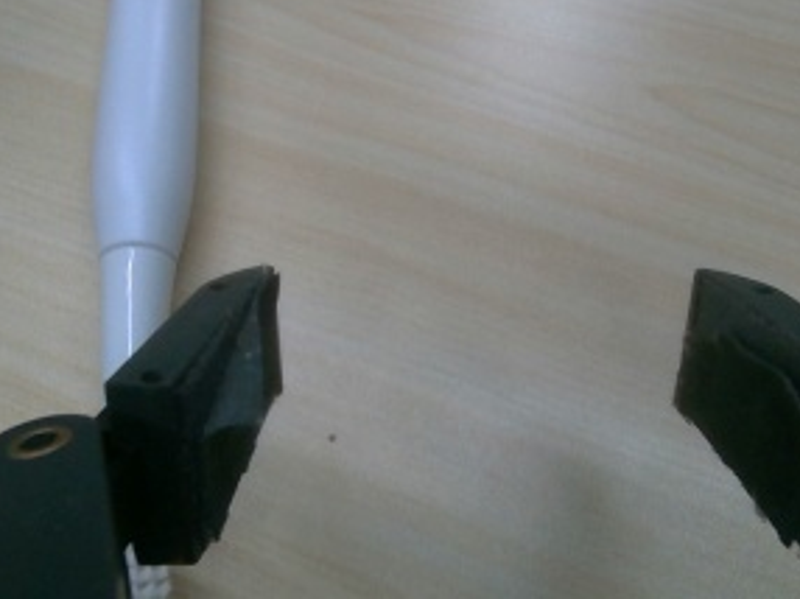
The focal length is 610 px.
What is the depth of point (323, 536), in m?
0.125
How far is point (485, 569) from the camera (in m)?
0.123
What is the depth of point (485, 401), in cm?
14.0
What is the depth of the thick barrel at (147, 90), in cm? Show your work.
Physical size ≈ 2.5 cm
Edges: (101, 89), (193, 92)
Size in the image = √((193 - 101)² + (92 - 89)²) = 92 px
Distance from the camera = focal length · physical size / size in the image = 610 · 2.5 / 92 = 16.6 cm
